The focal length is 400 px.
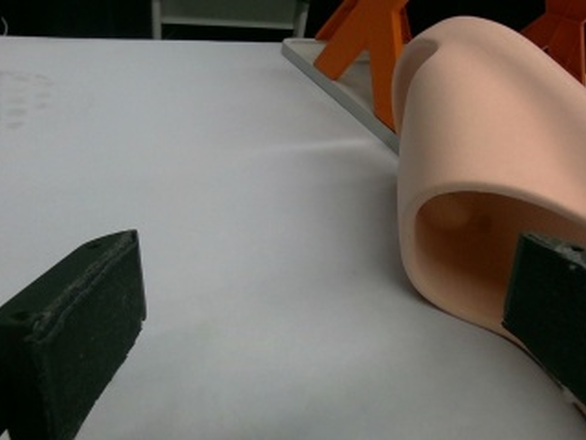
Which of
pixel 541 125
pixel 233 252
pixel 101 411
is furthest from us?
pixel 233 252

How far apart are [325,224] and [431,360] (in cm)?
9.1

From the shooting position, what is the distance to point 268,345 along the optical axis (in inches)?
6.35

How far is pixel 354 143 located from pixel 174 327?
0.20 meters

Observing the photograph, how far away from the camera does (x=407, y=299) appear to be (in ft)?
0.64

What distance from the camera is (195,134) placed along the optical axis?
0.28 m

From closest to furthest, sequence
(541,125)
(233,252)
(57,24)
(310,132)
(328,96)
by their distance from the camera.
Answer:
(541,125) < (233,252) < (310,132) < (328,96) < (57,24)

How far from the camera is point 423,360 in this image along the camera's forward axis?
169mm

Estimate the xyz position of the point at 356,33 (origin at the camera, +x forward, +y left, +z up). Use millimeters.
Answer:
(322, -51, 151)

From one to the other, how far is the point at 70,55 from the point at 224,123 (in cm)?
16.6

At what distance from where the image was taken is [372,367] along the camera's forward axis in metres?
0.16

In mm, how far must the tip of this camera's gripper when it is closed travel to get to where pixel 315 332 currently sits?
69

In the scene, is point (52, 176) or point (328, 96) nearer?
point (52, 176)

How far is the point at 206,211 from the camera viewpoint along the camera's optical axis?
218 millimetres

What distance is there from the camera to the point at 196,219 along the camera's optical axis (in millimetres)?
212

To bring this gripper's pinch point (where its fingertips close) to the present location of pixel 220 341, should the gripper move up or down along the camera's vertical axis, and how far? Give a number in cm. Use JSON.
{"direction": "down", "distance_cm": 4.1}

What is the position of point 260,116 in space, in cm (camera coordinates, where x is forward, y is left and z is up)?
(31.5, 2.5, 8.2)

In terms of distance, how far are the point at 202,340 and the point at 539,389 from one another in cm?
14.2

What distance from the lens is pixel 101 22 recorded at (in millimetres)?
1409

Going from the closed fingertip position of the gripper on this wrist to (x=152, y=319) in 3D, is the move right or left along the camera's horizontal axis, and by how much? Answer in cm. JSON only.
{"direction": "left", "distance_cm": 6.6}

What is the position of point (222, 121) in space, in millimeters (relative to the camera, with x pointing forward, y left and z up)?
(298, 53, 73)

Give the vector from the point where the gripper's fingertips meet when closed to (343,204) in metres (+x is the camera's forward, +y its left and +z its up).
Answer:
(0.130, -0.022, 0.017)

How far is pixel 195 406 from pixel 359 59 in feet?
1.32

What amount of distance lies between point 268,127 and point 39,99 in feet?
0.54

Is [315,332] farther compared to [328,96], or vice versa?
[328,96]

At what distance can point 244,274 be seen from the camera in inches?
7.40
